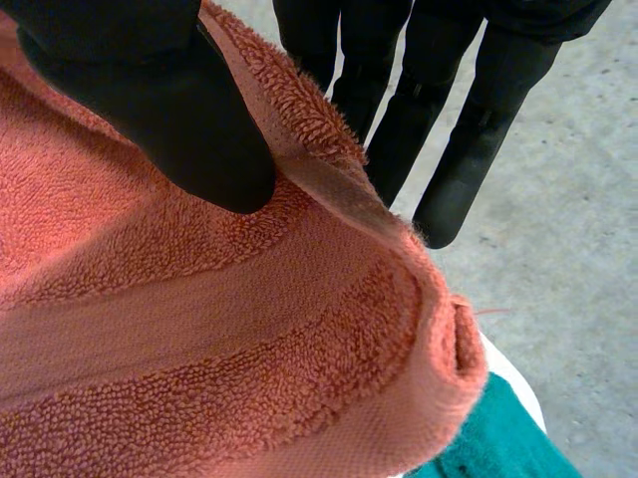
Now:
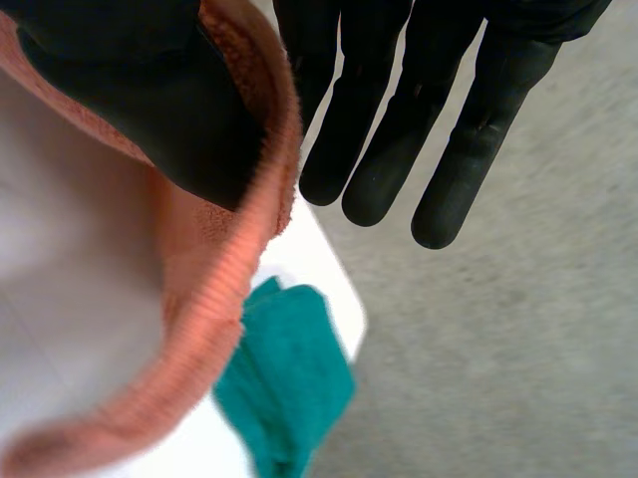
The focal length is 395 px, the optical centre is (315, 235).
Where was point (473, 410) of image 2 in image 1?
out of view
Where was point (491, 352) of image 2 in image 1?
out of view
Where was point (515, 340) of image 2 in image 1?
out of view
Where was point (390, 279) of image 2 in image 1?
[549, 334]
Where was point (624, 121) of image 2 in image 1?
out of view
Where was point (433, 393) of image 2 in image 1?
out of view
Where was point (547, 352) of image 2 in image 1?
out of view
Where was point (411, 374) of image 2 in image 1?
[617, 454]
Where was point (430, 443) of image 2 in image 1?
out of view
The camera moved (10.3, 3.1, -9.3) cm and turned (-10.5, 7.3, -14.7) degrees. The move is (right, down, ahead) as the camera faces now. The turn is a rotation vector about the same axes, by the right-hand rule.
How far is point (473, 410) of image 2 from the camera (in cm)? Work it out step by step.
In image 1: out of view, so can't triangulate
Estimated depth ≈ 79.8 cm
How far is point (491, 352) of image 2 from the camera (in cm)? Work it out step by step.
In image 1: out of view, so can't triangulate
Estimated depth ≈ 74.6 cm
